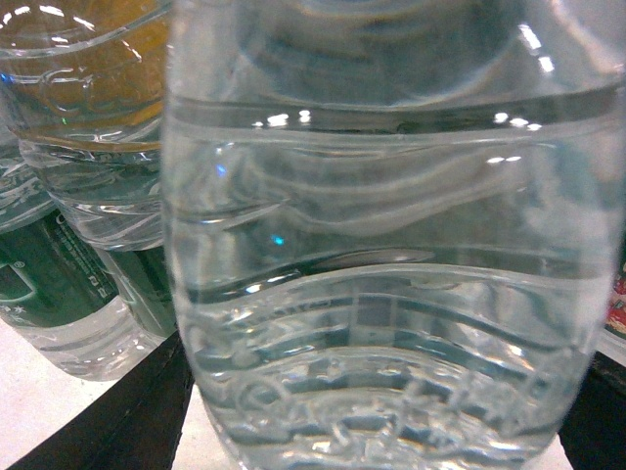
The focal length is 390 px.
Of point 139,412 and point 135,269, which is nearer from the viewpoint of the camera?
point 139,412

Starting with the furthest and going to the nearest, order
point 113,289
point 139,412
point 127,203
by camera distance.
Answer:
point 113,289 → point 127,203 → point 139,412

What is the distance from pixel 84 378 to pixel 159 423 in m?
0.174

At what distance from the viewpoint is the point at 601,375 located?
75mm

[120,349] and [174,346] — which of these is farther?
[120,349]

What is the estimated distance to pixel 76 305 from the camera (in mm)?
165

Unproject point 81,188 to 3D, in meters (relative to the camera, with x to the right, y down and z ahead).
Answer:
(-0.069, -0.016, 0.113)

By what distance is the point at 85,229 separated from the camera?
0.397 ft

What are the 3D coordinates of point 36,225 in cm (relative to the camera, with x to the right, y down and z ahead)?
(-10.0, -0.6, 13.7)

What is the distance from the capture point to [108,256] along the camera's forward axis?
0.421 feet

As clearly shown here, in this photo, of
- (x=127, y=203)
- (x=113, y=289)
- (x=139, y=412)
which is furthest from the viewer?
(x=113, y=289)

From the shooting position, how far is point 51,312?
161 mm

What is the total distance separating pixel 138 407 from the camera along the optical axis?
0.225 feet

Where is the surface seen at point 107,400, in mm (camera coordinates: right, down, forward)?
(-38, 28, 70)

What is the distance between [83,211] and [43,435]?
0.517 feet

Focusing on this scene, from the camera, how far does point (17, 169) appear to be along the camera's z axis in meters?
0.123

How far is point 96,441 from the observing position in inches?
2.43

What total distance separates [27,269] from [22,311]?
0.026 m

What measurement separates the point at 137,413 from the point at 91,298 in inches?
4.68

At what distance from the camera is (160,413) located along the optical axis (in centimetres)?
7.7

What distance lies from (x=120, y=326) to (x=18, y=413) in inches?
3.48

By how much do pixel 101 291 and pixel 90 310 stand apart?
0.42 inches
